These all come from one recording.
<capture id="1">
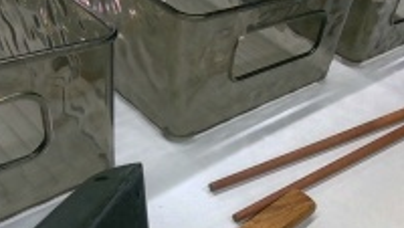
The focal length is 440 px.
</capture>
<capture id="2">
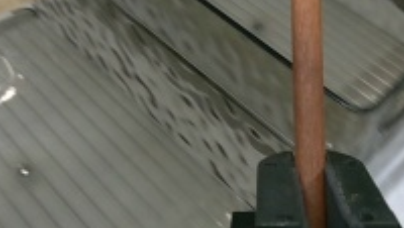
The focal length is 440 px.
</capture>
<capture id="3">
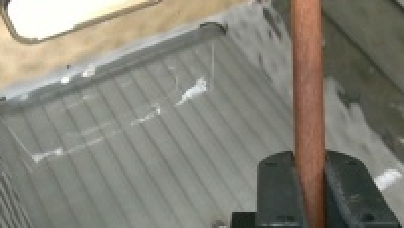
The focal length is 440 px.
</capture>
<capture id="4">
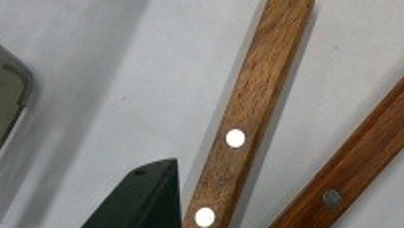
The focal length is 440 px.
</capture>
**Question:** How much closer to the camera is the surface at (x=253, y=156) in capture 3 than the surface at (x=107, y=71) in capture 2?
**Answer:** 58 millimetres

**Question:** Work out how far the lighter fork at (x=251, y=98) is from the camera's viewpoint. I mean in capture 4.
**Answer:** 146 millimetres

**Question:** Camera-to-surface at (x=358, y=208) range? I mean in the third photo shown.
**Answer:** 76 millimetres

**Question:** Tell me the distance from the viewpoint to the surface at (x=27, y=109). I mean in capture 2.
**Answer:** 287 millimetres

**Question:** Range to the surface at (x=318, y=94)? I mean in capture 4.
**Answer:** 153 millimetres

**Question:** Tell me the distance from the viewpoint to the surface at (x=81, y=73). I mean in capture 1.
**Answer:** 183 millimetres

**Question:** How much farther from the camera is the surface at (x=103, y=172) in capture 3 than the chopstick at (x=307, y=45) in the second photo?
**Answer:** 138 millimetres

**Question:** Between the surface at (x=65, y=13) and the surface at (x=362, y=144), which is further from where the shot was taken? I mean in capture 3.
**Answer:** the surface at (x=65, y=13)

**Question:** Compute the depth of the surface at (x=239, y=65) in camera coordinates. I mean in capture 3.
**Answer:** 276 millimetres

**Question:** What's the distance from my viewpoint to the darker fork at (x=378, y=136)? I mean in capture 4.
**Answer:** 134 millimetres

